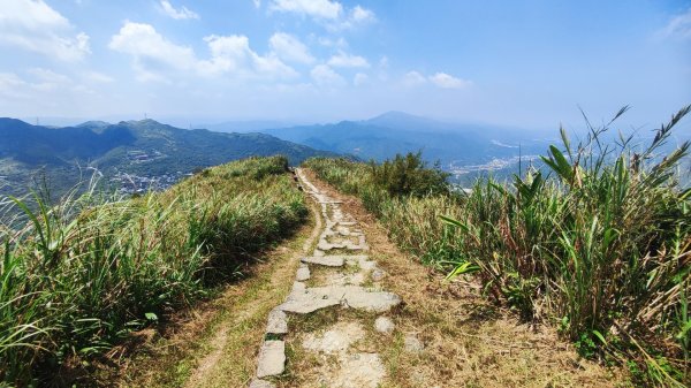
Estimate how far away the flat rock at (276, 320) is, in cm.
356.2
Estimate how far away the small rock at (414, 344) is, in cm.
313.7
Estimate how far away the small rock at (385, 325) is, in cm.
347.8
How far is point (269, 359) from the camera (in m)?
2.982
